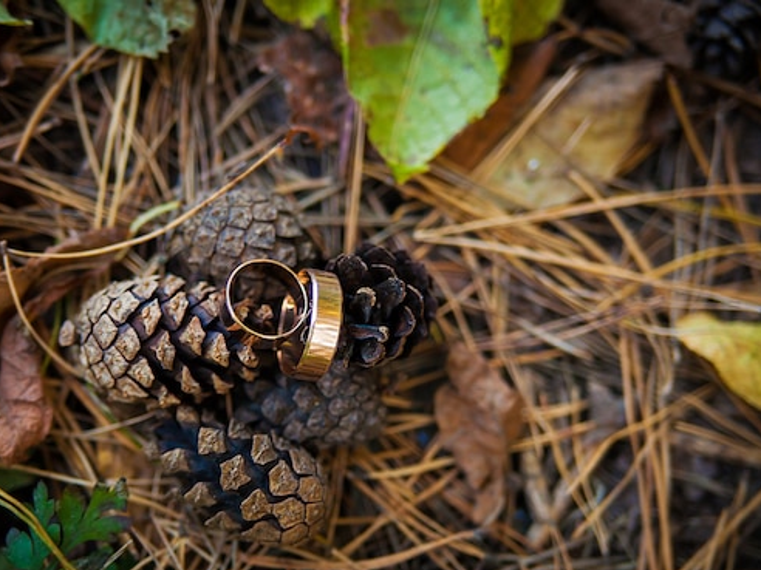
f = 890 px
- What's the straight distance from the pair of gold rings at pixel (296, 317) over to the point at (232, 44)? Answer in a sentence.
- The pair of gold rings at pixel (296, 317) and the point at (232, 44) are 3.3 inches apart.
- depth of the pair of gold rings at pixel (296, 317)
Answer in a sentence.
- Looking through the camera, the pair of gold rings at pixel (296, 317) is about 8.0 inches away.
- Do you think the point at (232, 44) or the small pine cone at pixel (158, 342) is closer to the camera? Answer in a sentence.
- Of the point at (232, 44) and the small pine cone at pixel (158, 342), the camera is closer to the small pine cone at pixel (158, 342).
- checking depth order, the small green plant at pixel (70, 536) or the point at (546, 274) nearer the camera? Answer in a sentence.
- Comparing the small green plant at pixel (70, 536) and the point at (546, 274), the smaller distance from the camera belongs to the small green plant at pixel (70, 536).
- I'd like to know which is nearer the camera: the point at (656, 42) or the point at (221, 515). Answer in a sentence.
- Comparing how far the point at (656, 42) and the point at (221, 515) are from the camera, the nearer is the point at (221, 515).
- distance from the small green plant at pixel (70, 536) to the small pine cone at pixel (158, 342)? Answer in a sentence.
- The small pine cone at pixel (158, 342) lies at a distance from the small green plant at pixel (70, 536) of about 1.9 inches.
